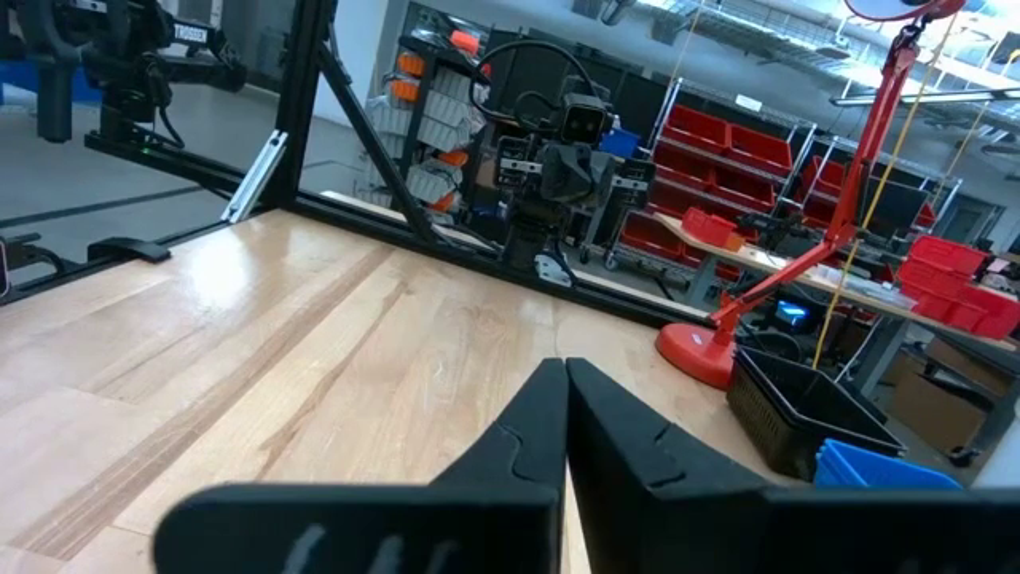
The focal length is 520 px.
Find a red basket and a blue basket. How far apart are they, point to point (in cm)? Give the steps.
Red basket: pixel (759, 150), depth ≈ 362.1 cm
Blue basket: pixel (851, 467), depth ≈ 37.2 cm
Gap in the image plane ≈ 186.0 cm
Depth gap = 362.1 - 37.2 = 324.9 cm
Distance = √(gap in the image plane² + depth gap²) = √(186.0² + 324.9²) = 374.4 cm
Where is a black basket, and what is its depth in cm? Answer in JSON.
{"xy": [805, 420], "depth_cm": 45.1}
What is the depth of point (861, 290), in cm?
245.6
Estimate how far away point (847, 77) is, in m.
4.172
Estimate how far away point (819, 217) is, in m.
3.603
